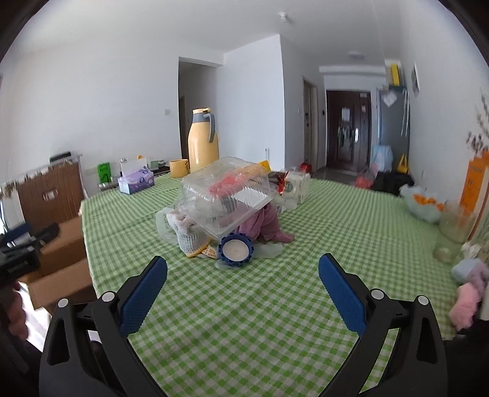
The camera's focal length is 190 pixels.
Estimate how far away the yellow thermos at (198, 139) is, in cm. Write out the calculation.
Physical size ≈ 13.7 cm
Edges: (187, 141), (218, 138)
Apparent size = sqrt((218 - 187)^2 + (141 - 138)^2) = 31 px
Distance = focal length * physical size / apparent size = 190 * 13.7 / 31 = 84.0 cm
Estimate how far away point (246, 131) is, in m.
3.357
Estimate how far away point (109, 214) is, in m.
0.473
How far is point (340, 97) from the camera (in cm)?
383.7
